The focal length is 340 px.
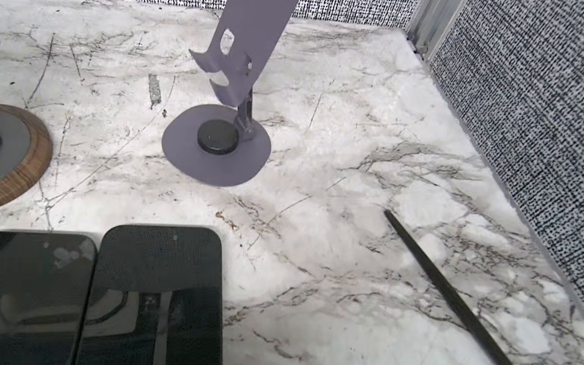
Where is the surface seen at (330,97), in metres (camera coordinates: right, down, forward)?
(0.033, -0.075, 0.342)

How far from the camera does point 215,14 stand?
394mm

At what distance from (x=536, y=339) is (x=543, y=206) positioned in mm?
169

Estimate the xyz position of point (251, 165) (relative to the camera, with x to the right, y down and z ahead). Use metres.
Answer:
(-0.033, -0.012, 0.261)

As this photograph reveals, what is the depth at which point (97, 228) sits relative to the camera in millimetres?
196

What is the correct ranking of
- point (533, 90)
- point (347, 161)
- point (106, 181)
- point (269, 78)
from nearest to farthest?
point (106, 181) → point (347, 161) → point (269, 78) → point (533, 90)

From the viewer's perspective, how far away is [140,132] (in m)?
0.26

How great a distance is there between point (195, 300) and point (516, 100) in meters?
0.38

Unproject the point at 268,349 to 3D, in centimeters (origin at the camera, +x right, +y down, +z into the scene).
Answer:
(-1.3, 8.5, 18.0)

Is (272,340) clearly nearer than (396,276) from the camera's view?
Yes

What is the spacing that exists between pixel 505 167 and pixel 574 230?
0.09 metres

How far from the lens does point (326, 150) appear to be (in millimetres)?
294

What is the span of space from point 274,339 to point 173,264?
2.73 inches

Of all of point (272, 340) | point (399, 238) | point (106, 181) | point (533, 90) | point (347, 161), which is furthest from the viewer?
point (533, 90)

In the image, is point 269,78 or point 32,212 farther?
point 269,78

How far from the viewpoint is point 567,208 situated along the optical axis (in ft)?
1.12

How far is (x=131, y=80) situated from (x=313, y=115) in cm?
16.4

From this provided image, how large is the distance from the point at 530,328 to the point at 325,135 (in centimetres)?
18.5

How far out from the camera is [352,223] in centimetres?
25.2

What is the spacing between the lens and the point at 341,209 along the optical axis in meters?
0.26

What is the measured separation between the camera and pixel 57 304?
0.510ft

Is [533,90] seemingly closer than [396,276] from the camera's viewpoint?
No

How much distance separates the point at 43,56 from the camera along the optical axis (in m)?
0.28
